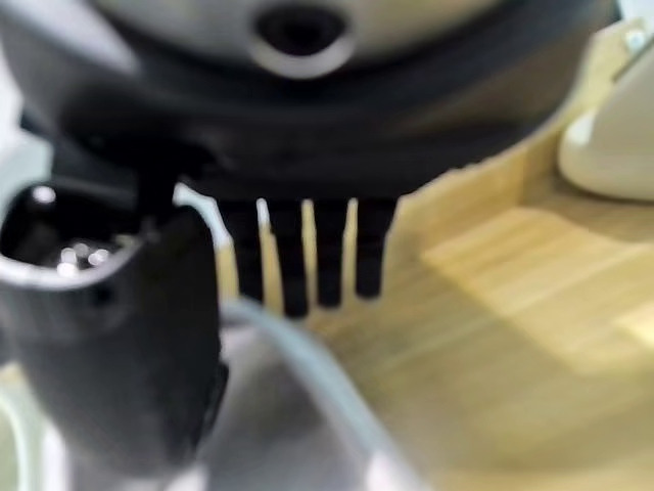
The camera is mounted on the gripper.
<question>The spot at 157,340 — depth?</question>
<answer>6.7 centimetres</answer>
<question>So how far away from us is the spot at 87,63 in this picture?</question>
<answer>4.2 centimetres</answer>
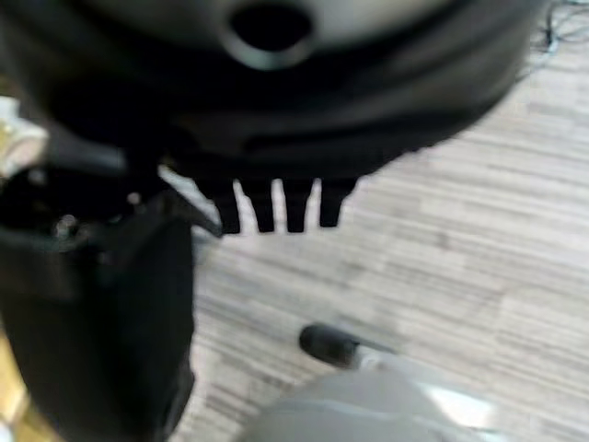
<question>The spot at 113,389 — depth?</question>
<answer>6.9 centimetres</answer>
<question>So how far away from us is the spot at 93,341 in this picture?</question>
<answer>6.1 centimetres</answer>
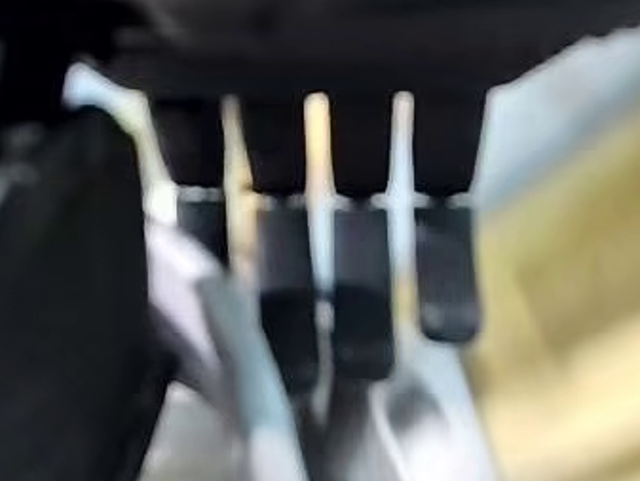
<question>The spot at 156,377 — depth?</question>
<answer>9.5 centimetres</answer>
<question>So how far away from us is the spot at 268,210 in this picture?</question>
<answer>13.3 centimetres</answer>
